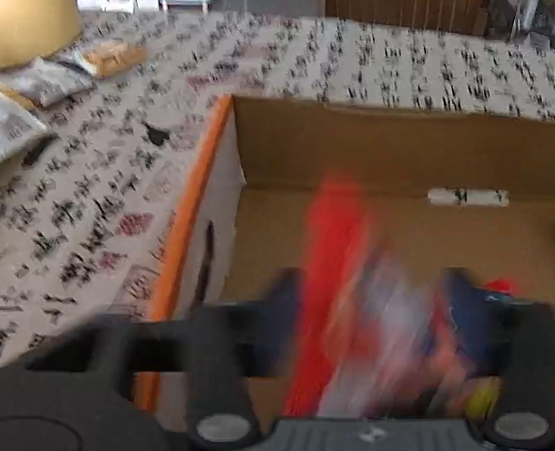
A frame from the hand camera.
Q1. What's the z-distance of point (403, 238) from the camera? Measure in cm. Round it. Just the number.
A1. 31

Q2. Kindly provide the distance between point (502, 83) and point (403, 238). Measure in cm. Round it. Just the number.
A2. 26

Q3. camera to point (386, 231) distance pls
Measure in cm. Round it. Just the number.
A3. 31

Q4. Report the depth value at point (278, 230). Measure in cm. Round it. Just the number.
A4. 31

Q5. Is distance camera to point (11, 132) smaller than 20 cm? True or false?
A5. False.

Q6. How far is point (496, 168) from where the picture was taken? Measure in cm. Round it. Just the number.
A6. 31

